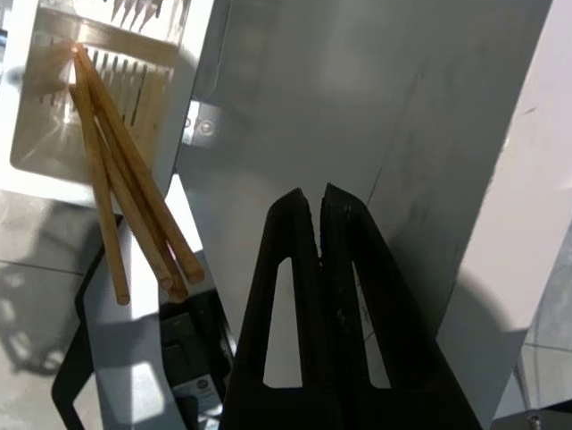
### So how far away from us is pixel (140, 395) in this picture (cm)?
I'd estimate 67.7 cm.

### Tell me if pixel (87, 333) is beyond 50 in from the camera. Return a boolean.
False

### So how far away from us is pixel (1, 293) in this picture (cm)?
Roughly 84.4 cm from the viewpoint.

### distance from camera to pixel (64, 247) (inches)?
Approximately 33.4 in.

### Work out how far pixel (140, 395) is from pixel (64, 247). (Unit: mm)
roughly 284 mm

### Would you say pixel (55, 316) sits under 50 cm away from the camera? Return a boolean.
False

